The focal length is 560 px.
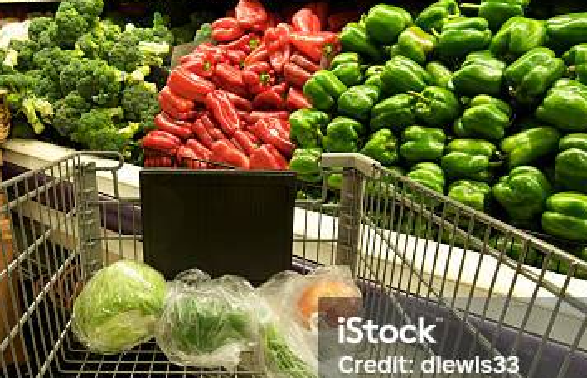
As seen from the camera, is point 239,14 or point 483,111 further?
point 239,14

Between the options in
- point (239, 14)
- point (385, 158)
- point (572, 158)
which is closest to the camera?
point (572, 158)

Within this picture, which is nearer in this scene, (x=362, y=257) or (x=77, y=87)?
(x=362, y=257)

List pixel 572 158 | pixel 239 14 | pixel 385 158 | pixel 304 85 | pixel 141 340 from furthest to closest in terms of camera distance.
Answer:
pixel 239 14 > pixel 304 85 > pixel 385 158 > pixel 572 158 > pixel 141 340

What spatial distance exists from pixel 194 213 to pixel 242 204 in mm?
117

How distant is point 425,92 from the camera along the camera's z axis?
181 cm

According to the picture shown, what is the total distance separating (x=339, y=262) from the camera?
4.63 ft

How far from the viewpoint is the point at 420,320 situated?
1.05 m

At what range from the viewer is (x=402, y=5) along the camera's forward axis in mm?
2437

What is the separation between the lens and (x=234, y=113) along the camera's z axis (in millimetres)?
2413

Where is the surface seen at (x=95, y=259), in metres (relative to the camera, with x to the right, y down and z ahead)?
(-0.51, 0.18, 1.39)

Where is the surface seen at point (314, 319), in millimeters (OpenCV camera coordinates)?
(43, 287, 1230)

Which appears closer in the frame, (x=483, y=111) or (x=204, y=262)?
(x=204, y=262)

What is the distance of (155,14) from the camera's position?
3.15 metres

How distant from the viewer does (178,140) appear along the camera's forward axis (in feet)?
8.12

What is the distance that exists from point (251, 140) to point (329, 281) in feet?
3.68

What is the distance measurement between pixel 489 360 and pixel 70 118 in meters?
2.00

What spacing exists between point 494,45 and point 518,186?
1.73 ft

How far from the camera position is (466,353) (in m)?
0.99

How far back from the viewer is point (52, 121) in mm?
2336

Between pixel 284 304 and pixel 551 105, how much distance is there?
871mm

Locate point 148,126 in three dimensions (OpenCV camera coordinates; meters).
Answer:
(-0.66, -0.28, 2.52)

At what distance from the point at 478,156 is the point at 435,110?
0.70 feet
